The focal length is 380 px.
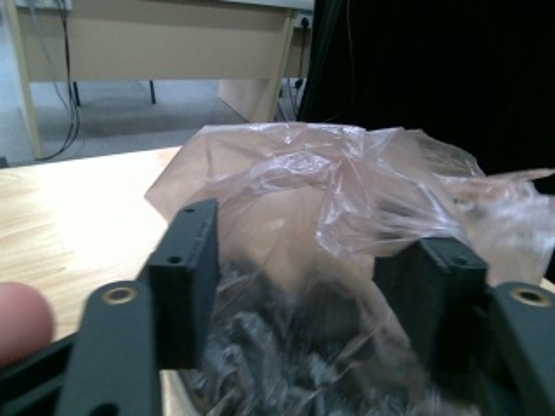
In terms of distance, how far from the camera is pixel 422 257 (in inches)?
3.23

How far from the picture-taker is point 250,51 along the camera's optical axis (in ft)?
5.790

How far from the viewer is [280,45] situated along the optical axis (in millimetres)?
1829

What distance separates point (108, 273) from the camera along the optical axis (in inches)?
13.55

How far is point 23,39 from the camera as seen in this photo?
126.9cm

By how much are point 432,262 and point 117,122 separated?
208.2 centimetres

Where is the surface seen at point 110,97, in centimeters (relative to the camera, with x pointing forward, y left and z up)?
(213.1, 96.5, 63.5)

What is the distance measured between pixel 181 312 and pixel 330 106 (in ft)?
5.106

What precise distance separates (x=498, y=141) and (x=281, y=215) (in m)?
1.217

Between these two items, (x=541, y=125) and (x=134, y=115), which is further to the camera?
(x=134, y=115)

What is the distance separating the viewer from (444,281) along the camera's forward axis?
7.4cm

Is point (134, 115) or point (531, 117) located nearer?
point (531, 117)

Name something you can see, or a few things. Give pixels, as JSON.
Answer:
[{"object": "bag film", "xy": [332, 186]}]

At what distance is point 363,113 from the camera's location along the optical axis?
4.915ft

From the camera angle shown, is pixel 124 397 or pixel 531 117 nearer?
pixel 124 397

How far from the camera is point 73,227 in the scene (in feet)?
1.251

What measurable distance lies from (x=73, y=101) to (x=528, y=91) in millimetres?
2032

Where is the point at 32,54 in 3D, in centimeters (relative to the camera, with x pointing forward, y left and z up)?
(131.0, 87.9, 55.0)
